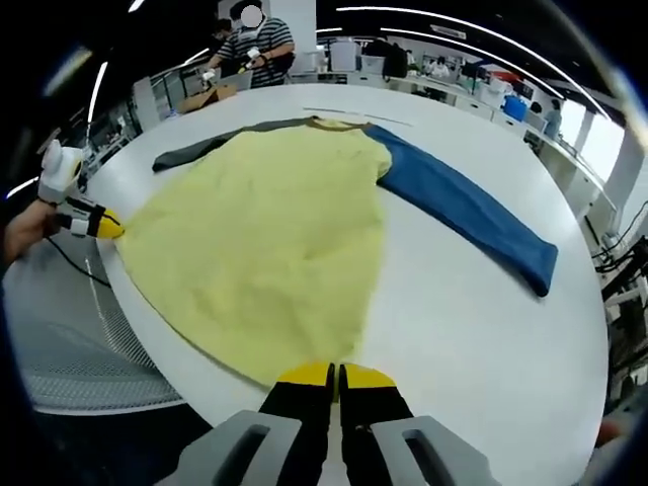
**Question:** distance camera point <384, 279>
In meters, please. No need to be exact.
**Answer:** 0.15 m

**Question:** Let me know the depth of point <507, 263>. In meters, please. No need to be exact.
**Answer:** 0.15 m

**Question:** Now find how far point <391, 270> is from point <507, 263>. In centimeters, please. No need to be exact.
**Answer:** 12 cm

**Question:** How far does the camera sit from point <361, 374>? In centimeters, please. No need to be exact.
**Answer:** 9 cm

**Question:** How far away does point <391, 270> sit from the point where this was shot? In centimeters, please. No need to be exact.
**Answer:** 15 cm

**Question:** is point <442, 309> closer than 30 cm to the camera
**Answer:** yes

